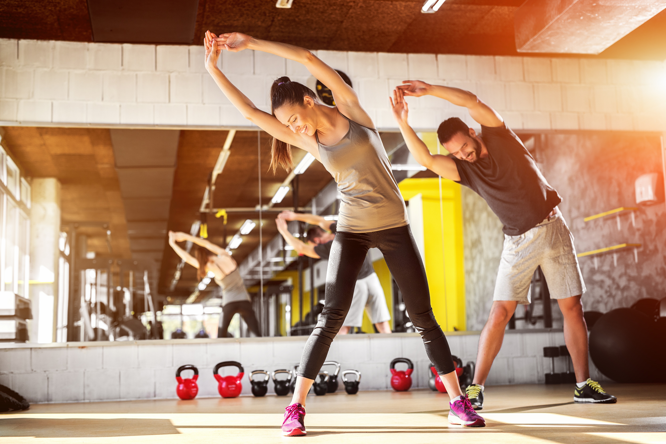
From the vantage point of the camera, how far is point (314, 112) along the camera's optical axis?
7.87 ft

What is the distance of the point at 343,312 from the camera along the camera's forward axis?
2422mm

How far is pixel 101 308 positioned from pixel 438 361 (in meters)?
2.95

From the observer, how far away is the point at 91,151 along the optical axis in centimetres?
457

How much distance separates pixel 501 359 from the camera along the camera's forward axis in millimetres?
4941

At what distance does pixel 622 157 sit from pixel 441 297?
217cm

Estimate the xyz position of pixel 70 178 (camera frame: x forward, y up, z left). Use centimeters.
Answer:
(453, 32, 195)

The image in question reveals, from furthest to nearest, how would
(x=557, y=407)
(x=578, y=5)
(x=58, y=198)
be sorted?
(x=58, y=198) > (x=578, y=5) > (x=557, y=407)

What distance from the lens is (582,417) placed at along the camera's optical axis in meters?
2.51

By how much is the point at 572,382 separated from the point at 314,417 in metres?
2.80

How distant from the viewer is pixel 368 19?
4535 mm

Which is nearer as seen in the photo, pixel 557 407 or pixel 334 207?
pixel 557 407

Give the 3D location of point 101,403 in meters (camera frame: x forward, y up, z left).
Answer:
(4.13, -1.23, 1.57)

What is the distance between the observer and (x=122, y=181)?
4.72 meters

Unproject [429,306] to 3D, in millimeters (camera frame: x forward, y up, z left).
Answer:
(2436, -339, -386)

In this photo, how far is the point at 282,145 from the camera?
2.60 metres

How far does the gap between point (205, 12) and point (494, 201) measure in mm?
2437

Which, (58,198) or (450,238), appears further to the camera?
(450,238)

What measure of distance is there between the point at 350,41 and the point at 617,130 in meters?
2.44

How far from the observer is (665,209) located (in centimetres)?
517

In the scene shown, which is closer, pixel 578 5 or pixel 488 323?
pixel 488 323

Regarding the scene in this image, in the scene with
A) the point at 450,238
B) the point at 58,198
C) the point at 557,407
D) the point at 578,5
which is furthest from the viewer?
the point at 450,238

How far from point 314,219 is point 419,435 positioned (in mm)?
3020
